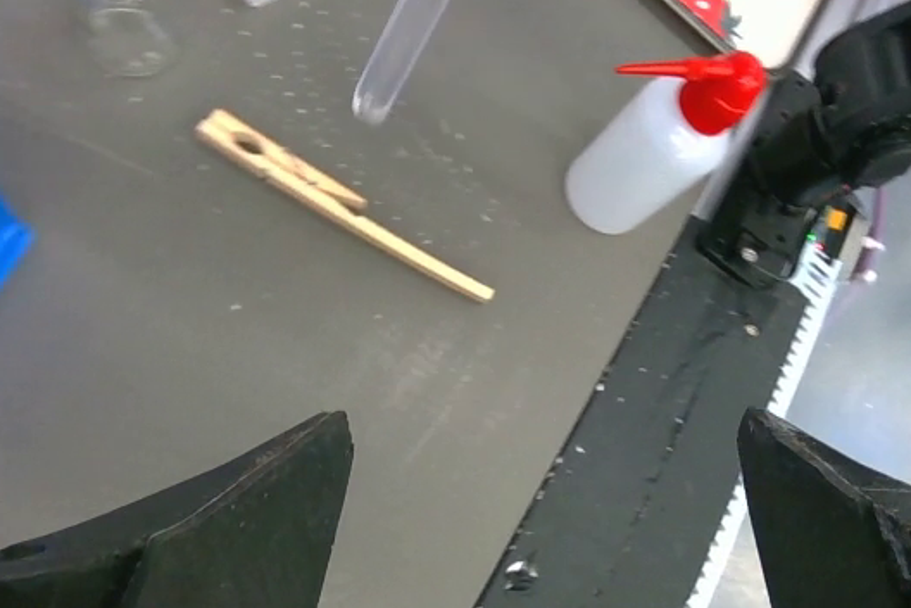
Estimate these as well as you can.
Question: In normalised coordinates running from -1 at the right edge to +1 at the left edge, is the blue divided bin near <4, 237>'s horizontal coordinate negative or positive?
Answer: positive

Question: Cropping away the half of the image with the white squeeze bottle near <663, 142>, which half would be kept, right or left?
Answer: left

